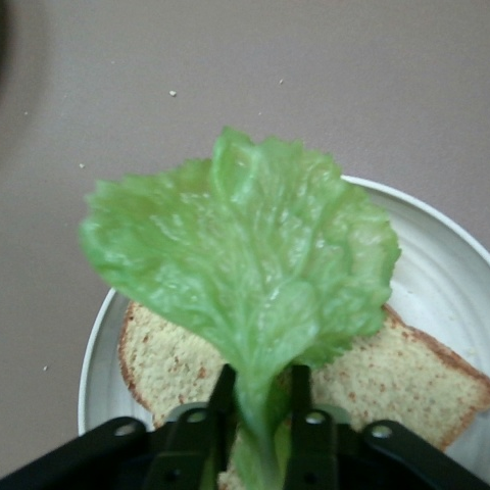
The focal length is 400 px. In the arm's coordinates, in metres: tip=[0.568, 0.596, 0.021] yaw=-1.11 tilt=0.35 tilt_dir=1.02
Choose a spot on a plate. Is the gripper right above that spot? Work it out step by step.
Plate: at (452, 291)
Where the gripper would land: (267, 390)
Gap right in the picture ≈ 0.079 m
Gap up in the picture ≈ 0.039 m
Picture right, in the arm's axes = (cos(yaw), sin(yaw)) = (cos(-1.11), sin(-1.11)) = (0.445, -0.896)
Picture up, in the arm's axes = (-sin(yaw), cos(yaw)) = (0.896, 0.445)
Move = gap right × picture right + gap up × picture up = 0.079 × (0.445, -0.896) + 0.039 × (0.896, 0.445) = (0.070, -0.053) m
New position = tip + move = (0.568, 0.596) + (0.070, -0.053) = (0.638, 0.543) m
Distance to move = √(0.070² + (-0.053)²) = 0.088 m
Lined up (within 0.02 m)? 0.088 ≥ 0.02, so no
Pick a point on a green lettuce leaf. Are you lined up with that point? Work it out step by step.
Green lettuce leaf: at (248, 245)
Where the gripper would land: (267, 390)
Gap right in the picture ≈ 0.004 m
Gap up in the picture ≈ 0.054 m
Picture right, in the arm's axes = (cos(yaw), sin(yaw)) = (cos(-1.11), sin(-1.11)) = (0.445, -0.896)
Picture up, in the arm's axes = (-sin(yaw), cos(yaw)) = (0.896, 0.445)
Move = gap right × picture right + gap up × picture up = 0.004 × (0.445, -0.896) + 0.054 × (0.896, 0.445) = (0.050, 0.020) m
New position = tip + move = (0.568, 0.596) + (0.050, 0.020) = (0.618, 0.616) m
Distance to move = √(0.050² + 0.020²) = 0.054 m
Lined up (within 0.02 m)? 0.054 ≥ 0.02, so no
